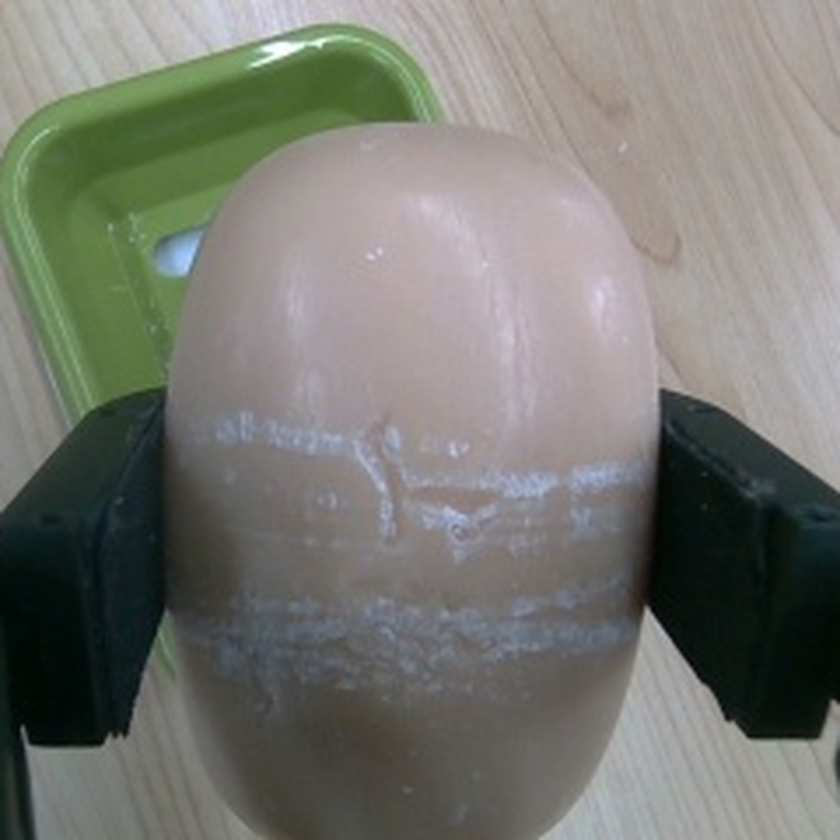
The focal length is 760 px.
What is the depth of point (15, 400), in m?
0.178
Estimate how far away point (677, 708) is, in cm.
19.5
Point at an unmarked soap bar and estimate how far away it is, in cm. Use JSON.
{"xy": [411, 404], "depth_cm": 7.5}
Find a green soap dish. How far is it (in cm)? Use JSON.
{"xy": [127, 159], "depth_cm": 16.5}
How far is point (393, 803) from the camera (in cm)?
8.1
